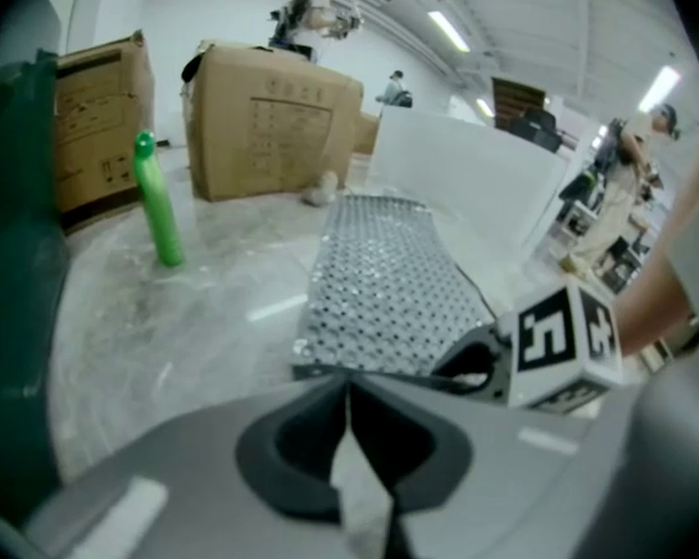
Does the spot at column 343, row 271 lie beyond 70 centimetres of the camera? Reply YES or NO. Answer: NO
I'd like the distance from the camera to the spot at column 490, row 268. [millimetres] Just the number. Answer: 568
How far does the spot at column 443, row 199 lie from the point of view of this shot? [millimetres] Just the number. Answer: 1246
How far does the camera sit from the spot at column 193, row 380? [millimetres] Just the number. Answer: 172
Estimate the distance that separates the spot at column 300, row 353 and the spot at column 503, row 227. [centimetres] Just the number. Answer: 134.3
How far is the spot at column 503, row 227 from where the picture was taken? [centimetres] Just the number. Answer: 100.3
